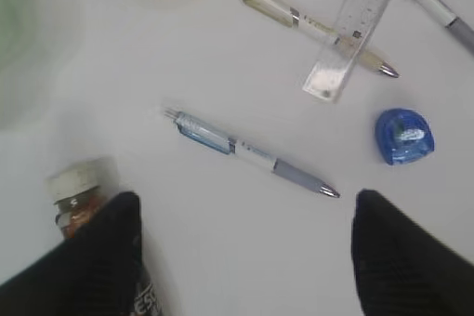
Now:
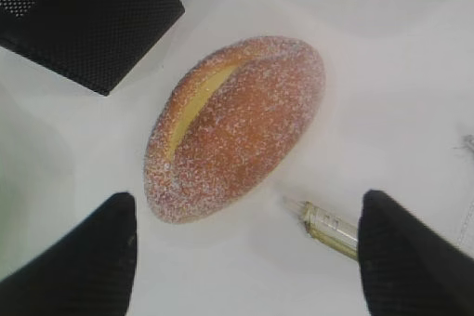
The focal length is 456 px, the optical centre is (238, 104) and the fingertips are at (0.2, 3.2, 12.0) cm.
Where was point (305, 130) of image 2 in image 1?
out of view
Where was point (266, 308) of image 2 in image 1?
[213, 51]
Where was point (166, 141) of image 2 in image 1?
out of view
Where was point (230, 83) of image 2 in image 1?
out of view
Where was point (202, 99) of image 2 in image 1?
out of view
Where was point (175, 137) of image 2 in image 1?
out of view
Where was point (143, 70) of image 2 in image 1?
out of view
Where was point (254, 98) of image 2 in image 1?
out of view
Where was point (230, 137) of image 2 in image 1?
out of view
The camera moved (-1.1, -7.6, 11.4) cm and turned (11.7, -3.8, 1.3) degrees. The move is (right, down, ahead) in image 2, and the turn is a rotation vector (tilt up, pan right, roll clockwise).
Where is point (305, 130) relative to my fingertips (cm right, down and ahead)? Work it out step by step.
In image 1: out of view, so can't triangulate
Depth by eye ~ 21.7 cm
Right of the camera = (x - centre x) * depth / focal length = (305 - 238) * 21.7 / 456 = 3.2 cm
Down from the camera = (y - centre y) * depth / focal length = (130 - 104) * 21.7 / 456 = 1.2 cm
From the fingertips = (right, down, depth) - fingertips = (3.2, 1.2, 21.7) - (0.2, 3.2, 12.0) = (3.0, -2.0, 9.7) cm
Between the fingers? no
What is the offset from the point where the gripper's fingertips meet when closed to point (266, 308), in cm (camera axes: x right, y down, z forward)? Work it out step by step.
In image 1: (213, 51)
Lens distortion: small
Corrected for the turn = (213, 51) rotated by (-11.7, 3.8, -1.3) degrees = (243, 145)
Parallax in y = 145 - 308 = -163 px
Pixels from centre = 145 - 104 = 41 px
Depth = (focal length * move down - pixels from centre * move ahead) / parallax = (456 * (-7.6) - 41 * 11.4) / (-163) = (-3465.6 - 467.4) / (-163) = -3933 / (-163) = 24.1 cm
Right of the camera ~ 1.4 cm
Down from the camera ~ 10.7 cm
From the fingertips = (right, down, depth) - fingertips = (1.4, 10.7, 24.1) - (0.2, 3.2, 12.0) = (1.2, 7.5, 12.1) cm
Between the fingers? no
